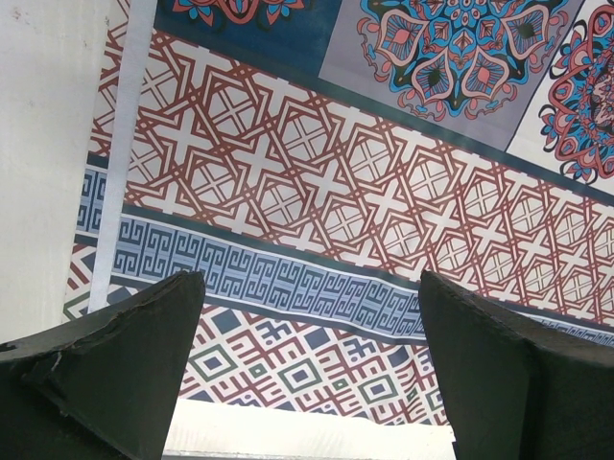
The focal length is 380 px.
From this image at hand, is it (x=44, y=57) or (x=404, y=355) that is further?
(x=404, y=355)

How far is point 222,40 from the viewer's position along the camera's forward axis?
167mm

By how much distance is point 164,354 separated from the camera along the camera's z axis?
11.4cm

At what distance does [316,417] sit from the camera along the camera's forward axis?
28.7cm

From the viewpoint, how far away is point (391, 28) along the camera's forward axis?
0.573 ft

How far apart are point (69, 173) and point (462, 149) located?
0.669ft

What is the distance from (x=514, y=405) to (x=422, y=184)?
152 mm

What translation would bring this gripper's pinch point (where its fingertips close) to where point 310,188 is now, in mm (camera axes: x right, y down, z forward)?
(1, -43, 55)

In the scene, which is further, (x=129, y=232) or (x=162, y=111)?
(x=129, y=232)

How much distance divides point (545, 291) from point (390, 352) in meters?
0.119

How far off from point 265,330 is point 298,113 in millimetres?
135

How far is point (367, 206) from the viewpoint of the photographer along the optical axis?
0.702 feet

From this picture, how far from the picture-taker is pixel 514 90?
197 millimetres

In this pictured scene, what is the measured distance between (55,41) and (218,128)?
74 mm

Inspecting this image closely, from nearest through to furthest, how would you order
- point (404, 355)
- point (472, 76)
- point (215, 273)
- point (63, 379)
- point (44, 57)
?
point (63, 379)
point (44, 57)
point (472, 76)
point (215, 273)
point (404, 355)

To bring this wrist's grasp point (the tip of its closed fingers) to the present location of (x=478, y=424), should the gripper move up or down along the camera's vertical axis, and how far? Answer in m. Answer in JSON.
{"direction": "down", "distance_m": 0.031}

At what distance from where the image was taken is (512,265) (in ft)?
0.820

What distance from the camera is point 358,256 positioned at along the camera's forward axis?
0.743 ft

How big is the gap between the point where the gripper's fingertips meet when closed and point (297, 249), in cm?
7.1

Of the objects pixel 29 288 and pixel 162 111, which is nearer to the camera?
pixel 162 111

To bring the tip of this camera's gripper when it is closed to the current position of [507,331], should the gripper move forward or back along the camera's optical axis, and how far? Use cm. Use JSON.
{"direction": "back", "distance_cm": 6.4}

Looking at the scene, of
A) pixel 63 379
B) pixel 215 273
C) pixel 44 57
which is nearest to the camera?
pixel 63 379

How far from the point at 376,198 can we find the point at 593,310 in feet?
0.684

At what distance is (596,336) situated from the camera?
0.301 metres

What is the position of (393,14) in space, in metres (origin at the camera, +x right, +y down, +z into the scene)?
(0.040, -0.101, 0.172)

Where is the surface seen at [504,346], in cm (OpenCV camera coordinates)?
(4.3, 2.5, 8.2)

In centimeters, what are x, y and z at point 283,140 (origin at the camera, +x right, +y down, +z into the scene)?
(-1.2, -4.8, 19.1)
